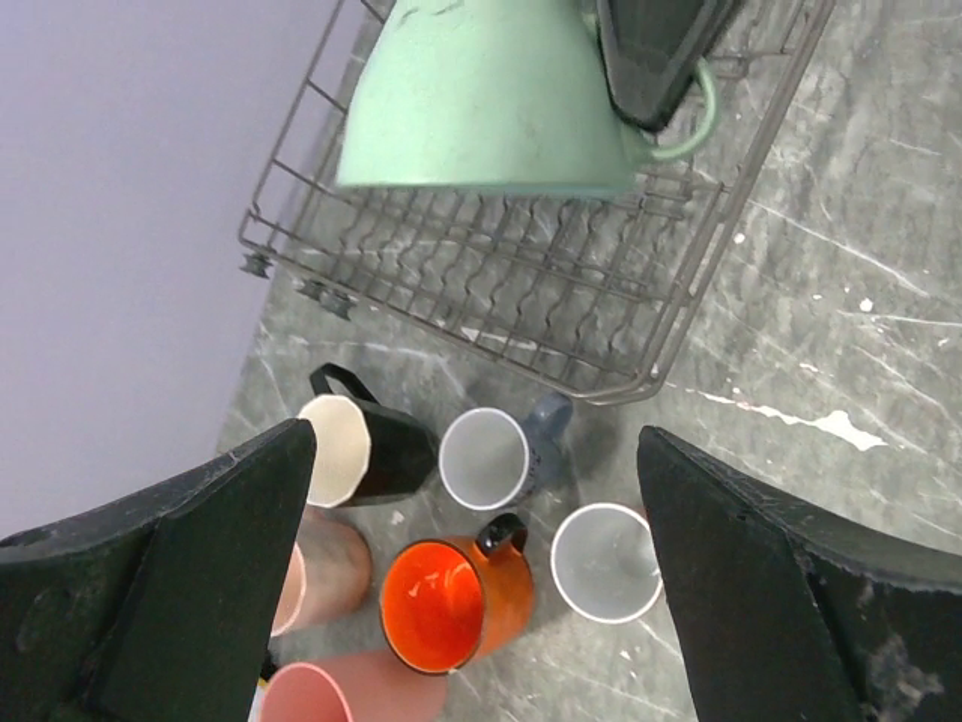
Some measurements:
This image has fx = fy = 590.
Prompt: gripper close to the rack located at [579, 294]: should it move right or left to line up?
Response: right

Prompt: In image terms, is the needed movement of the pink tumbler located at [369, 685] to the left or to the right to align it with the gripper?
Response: right

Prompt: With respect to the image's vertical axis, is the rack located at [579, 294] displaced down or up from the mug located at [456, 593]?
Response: up

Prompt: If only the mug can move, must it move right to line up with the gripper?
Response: yes

